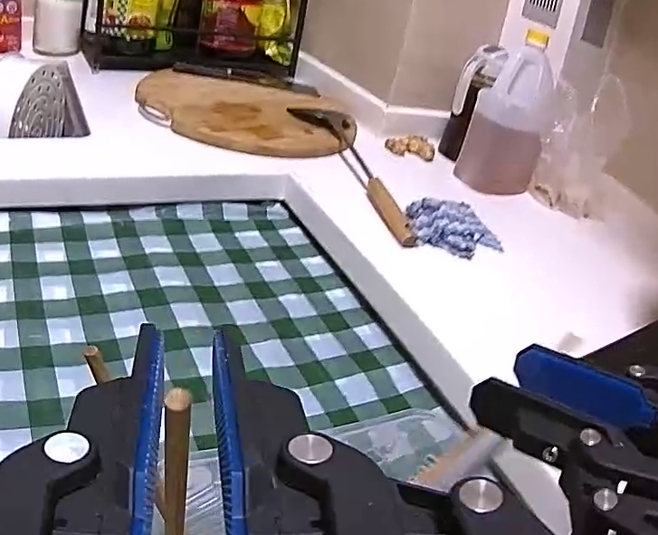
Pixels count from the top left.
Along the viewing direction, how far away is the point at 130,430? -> About 84 mm from the camera.
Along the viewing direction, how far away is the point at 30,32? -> About 896 mm from the camera.
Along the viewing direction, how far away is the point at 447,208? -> About 632 mm from the camera.
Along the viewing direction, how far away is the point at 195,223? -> About 628 mm from the camera.
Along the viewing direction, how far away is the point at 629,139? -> About 861 mm from the camera.
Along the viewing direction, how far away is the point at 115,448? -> About 80 mm from the camera.
